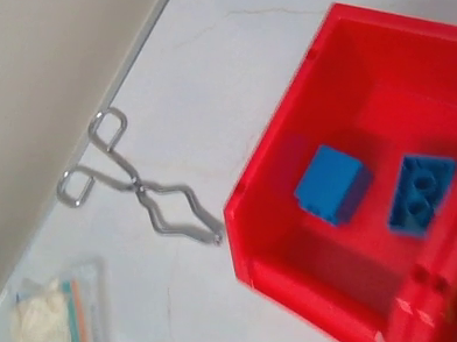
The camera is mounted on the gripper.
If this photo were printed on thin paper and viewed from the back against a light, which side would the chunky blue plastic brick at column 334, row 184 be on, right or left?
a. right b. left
b
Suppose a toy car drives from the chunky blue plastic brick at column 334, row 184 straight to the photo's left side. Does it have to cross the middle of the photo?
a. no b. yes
b
